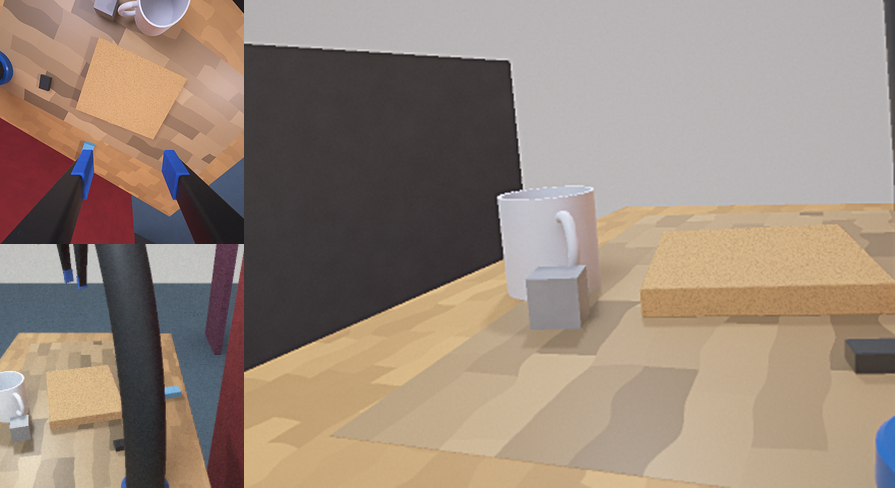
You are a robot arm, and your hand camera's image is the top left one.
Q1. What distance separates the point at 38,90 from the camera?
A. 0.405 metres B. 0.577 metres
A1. A. 0.405 metres

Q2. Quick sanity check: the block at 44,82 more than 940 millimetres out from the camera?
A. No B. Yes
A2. A. No

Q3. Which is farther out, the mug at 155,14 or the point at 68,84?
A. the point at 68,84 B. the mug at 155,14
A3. A. the point at 68,84

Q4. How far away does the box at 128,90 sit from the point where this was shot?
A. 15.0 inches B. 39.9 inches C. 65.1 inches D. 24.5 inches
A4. A. 15.0 inches

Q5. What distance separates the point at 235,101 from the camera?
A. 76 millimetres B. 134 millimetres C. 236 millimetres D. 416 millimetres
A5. D. 416 millimetres

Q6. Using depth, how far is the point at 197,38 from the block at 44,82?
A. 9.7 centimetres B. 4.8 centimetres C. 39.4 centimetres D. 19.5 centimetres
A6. C. 39.4 centimetres

